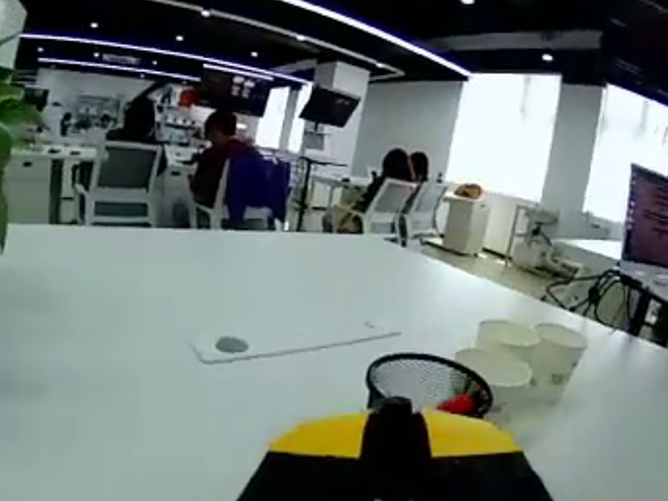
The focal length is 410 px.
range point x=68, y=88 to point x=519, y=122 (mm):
6373
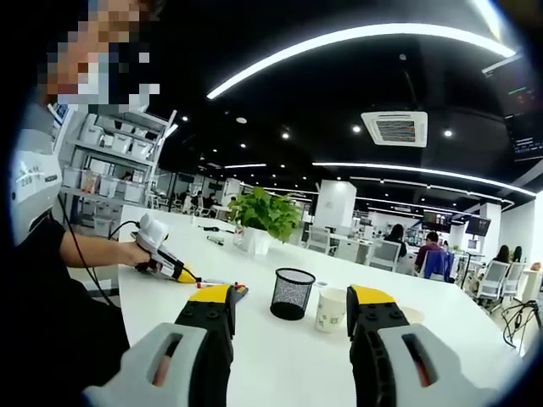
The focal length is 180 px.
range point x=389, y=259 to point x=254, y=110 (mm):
3487
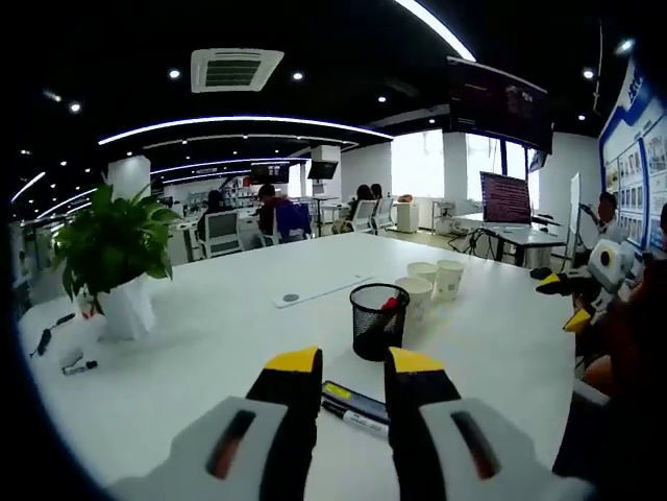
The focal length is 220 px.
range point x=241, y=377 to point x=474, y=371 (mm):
351
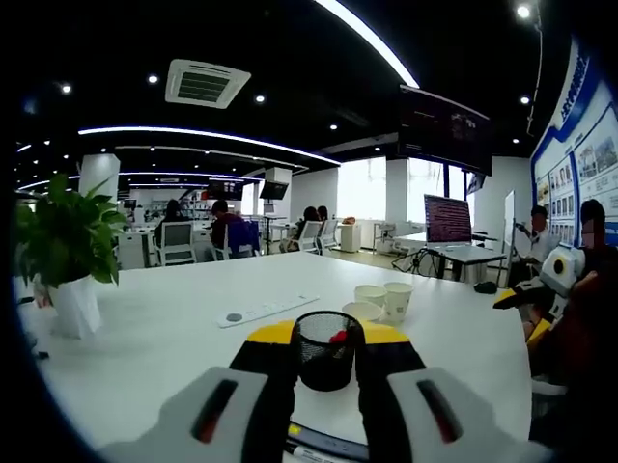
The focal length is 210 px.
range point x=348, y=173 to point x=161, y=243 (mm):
4748
